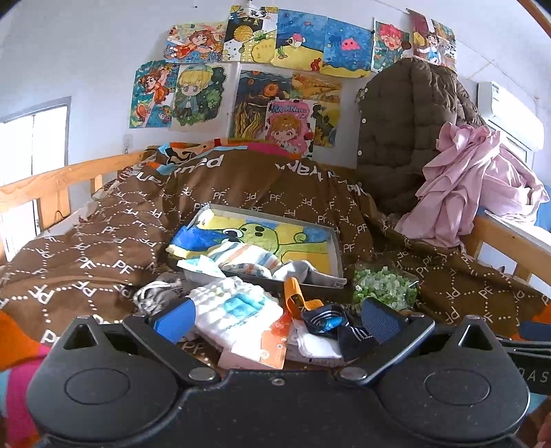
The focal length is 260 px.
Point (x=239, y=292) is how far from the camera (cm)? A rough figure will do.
35 cm
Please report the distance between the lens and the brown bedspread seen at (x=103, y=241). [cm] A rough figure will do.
40 cm
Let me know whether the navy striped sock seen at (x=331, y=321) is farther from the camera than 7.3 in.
Yes
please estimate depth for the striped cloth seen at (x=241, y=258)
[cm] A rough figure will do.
50 cm
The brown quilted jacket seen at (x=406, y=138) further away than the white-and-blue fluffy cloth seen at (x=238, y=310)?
Yes
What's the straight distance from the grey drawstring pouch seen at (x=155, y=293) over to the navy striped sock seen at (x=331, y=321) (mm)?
257 mm
